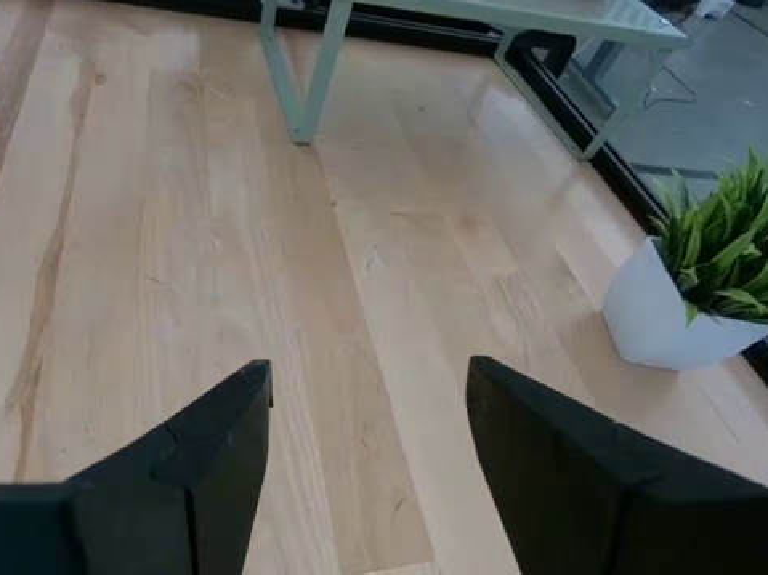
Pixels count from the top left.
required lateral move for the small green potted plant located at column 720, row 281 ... right
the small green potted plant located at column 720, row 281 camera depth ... 29 centimetres
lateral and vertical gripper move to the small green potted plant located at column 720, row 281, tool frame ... right: 22 centimetres; down: 4 centimetres
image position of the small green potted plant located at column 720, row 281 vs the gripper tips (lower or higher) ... higher
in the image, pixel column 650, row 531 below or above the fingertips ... below
